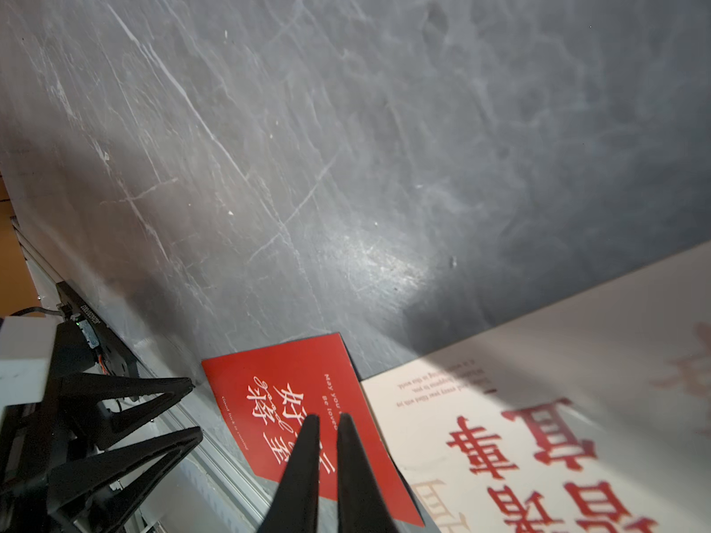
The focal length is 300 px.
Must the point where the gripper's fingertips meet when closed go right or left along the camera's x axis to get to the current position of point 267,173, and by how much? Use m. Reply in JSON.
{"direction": "left", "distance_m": 0.029}

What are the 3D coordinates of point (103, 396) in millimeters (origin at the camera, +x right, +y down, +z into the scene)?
(-178, 86, 195)

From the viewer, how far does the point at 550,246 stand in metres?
0.083

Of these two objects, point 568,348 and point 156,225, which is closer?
point 568,348

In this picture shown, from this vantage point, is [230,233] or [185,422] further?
[185,422]

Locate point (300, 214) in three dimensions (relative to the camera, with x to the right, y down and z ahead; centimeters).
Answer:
(-2.4, -2.0, 12.2)

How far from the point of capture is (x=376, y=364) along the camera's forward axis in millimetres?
127

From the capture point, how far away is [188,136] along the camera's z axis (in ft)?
0.472

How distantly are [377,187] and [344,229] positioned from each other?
0.020 m

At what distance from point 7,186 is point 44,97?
1.047 ft

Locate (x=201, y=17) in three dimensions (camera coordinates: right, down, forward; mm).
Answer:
(-64, -96, 116)

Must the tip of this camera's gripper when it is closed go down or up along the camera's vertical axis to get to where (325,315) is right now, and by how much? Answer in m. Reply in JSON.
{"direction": "up", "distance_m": 0.029}

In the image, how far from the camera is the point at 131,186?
0.192 metres

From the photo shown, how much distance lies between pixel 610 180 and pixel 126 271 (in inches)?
12.28

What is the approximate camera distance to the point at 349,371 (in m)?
0.136

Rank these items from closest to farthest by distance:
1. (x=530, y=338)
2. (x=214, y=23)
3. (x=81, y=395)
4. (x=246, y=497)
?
(x=530, y=338)
(x=214, y=23)
(x=81, y=395)
(x=246, y=497)

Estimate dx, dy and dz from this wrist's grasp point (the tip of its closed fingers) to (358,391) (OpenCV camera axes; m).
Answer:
(0.009, 0.004, 0.041)

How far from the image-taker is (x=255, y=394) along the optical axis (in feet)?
0.617

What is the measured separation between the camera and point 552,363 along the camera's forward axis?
92 mm

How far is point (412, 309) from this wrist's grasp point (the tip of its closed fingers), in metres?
0.047

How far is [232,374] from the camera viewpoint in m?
0.196

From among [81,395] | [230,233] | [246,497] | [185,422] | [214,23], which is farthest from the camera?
[185,422]

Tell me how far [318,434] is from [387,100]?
0.096 meters

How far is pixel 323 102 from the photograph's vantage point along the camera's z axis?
0.102 metres

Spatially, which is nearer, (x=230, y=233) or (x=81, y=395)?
(x=230, y=233)

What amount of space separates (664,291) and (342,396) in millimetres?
115

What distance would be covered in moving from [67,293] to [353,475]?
19.09 inches
